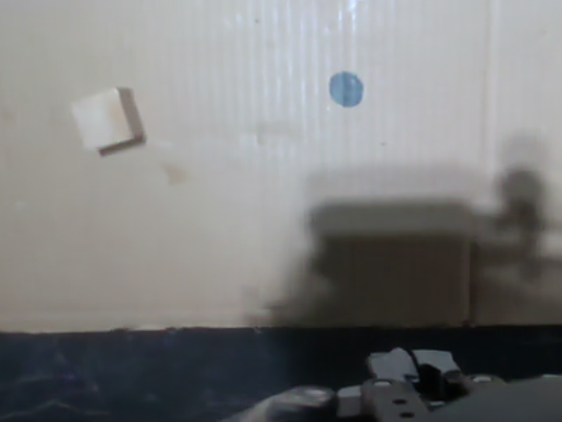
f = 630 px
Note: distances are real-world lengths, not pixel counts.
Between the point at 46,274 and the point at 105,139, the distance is 0.110 meters.
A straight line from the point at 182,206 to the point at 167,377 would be 0.122 meters long.
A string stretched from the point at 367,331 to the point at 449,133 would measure 0.140 meters.
